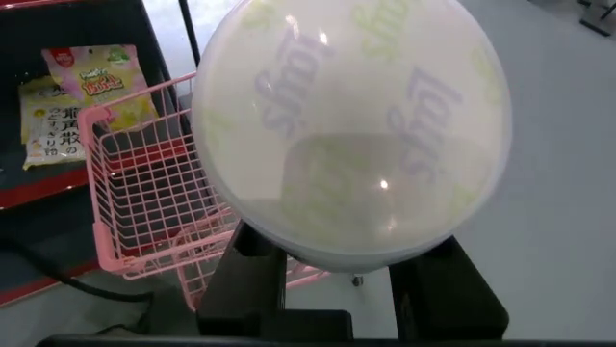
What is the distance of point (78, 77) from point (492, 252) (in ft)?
4.993

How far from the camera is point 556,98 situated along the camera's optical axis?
171.6cm

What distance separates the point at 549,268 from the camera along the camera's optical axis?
1.321 metres

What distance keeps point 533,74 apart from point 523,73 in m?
0.061

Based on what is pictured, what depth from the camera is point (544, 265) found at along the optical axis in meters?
1.323

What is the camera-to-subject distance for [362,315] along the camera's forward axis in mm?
1152

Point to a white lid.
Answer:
(351,135)

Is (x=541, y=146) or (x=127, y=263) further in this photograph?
(x=541, y=146)

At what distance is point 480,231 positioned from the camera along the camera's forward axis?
1.367 m

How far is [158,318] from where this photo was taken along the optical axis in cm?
105.0

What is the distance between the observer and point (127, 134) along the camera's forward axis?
0.782 meters

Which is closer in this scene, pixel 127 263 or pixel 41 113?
pixel 127 263

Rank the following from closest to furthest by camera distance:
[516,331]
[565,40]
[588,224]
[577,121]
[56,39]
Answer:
[56,39] < [516,331] < [588,224] < [577,121] < [565,40]

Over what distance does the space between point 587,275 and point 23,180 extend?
6.371 feet

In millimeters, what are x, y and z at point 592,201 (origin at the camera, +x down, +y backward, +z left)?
(130, -1468, -1323)

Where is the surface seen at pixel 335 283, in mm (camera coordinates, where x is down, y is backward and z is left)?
(411, -1188, -110)

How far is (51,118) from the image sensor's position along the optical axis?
754 mm

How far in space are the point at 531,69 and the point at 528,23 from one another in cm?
38.2
